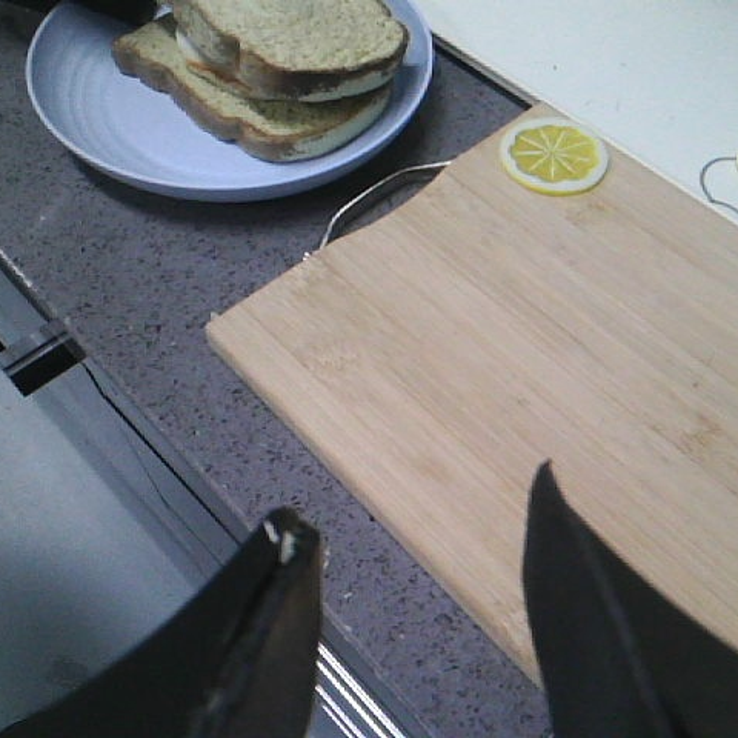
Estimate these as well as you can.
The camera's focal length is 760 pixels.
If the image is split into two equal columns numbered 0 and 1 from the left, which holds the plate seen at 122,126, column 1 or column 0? column 0
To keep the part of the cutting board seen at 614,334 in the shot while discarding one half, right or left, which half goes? left
